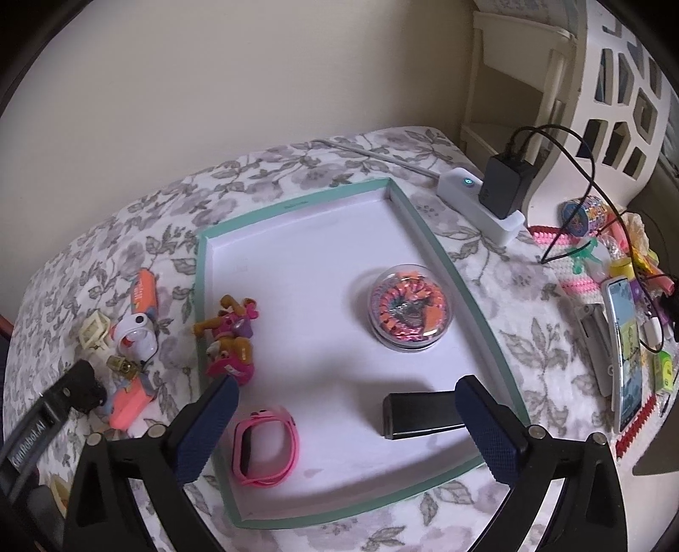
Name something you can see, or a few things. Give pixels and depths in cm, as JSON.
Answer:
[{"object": "tray", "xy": [297, 204], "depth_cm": 27.3}, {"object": "watch", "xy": [265, 446], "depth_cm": 17.3}]

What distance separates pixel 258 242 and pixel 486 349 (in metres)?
0.251

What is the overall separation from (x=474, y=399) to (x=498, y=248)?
0.231 meters

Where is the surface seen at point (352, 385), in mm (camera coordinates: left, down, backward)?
(-7, 67, -194)

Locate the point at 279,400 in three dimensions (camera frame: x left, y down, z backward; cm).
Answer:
(5.2, 8.0, -19.2)

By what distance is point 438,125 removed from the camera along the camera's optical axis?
0.426 m

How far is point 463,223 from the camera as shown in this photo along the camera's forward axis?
275 millimetres

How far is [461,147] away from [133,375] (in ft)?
2.163

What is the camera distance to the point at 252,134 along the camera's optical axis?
1.238ft

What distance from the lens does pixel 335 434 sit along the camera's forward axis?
0.579 ft

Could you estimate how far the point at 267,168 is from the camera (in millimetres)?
359

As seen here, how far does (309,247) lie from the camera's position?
0.872 feet

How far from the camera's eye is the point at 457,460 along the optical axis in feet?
0.515

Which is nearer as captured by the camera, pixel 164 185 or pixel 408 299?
pixel 408 299

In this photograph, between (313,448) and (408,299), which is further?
(408,299)

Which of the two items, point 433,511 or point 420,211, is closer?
point 433,511

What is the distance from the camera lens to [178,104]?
0.932 ft
